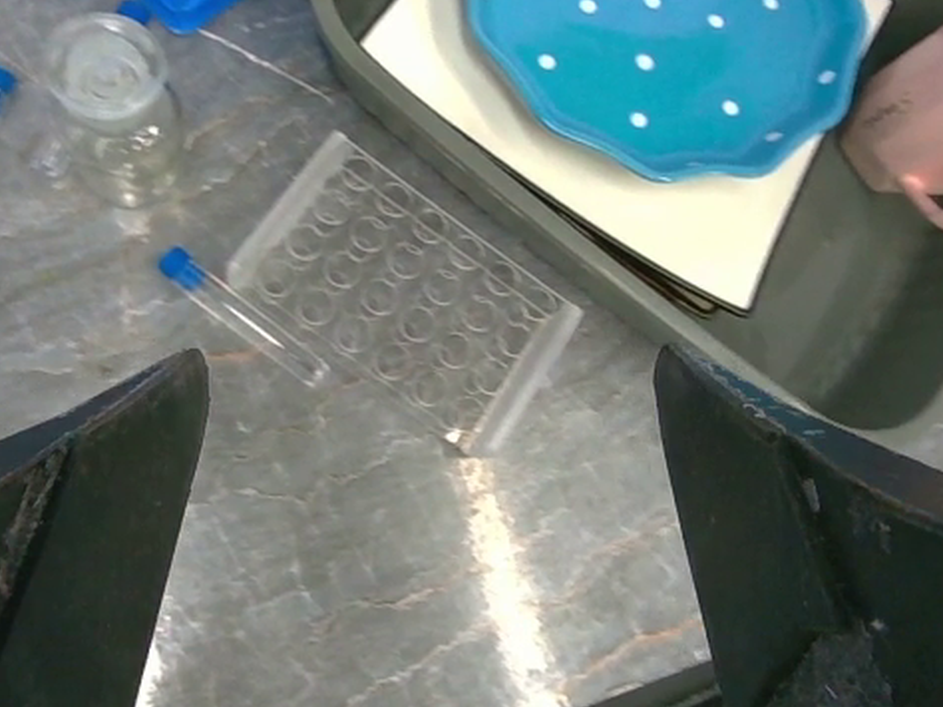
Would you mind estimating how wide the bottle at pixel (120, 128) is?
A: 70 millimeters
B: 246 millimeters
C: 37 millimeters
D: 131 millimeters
C
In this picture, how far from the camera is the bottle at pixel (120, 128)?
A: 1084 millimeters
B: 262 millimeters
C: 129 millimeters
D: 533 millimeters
B
